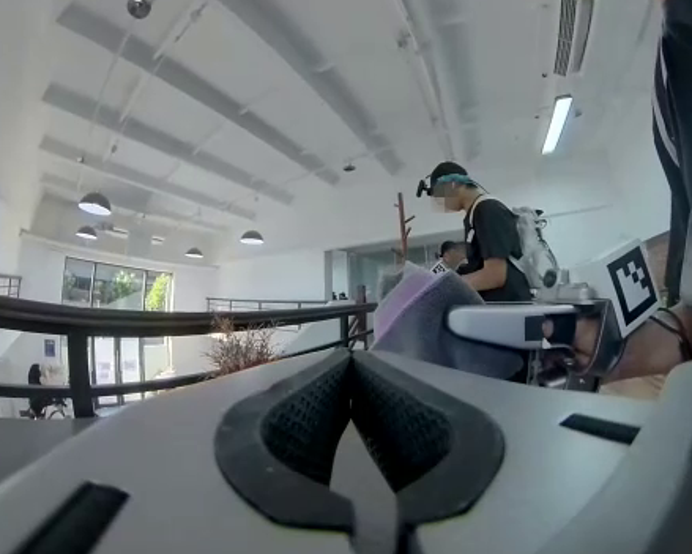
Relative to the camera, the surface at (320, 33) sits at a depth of 168 cm.
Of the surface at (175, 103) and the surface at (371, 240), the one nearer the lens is the surface at (175, 103).
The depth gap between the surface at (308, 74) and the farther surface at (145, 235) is 301 cm.
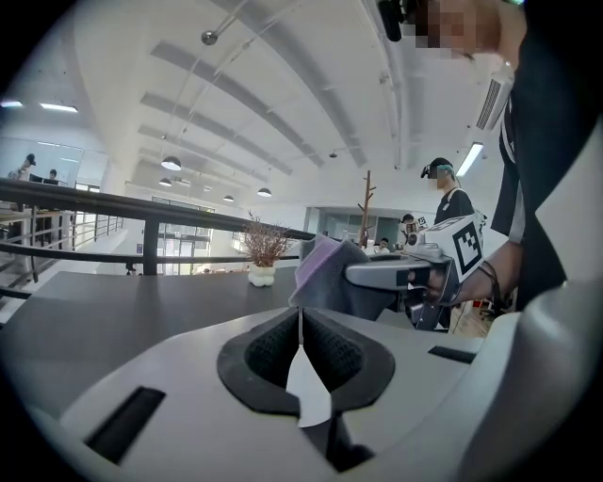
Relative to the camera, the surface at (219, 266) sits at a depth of 644 cm.
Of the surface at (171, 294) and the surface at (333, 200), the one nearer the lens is the surface at (171, 294).
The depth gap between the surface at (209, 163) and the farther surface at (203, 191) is 74 cm.
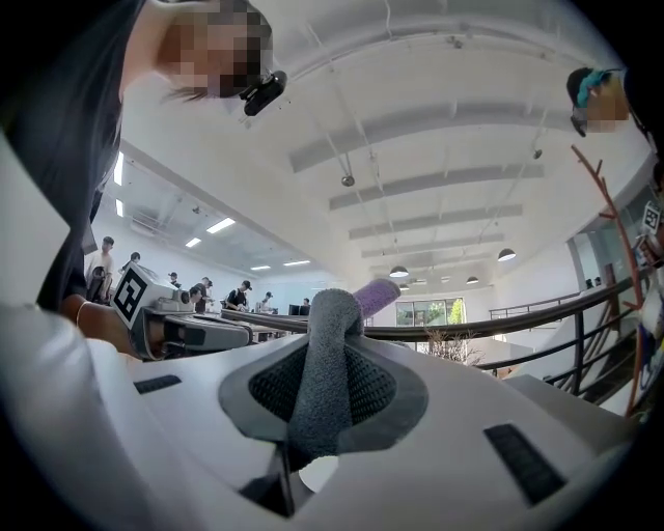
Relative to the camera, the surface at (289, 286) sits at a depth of 647 cm.
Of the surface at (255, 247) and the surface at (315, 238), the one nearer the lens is the surface at (315, 238).
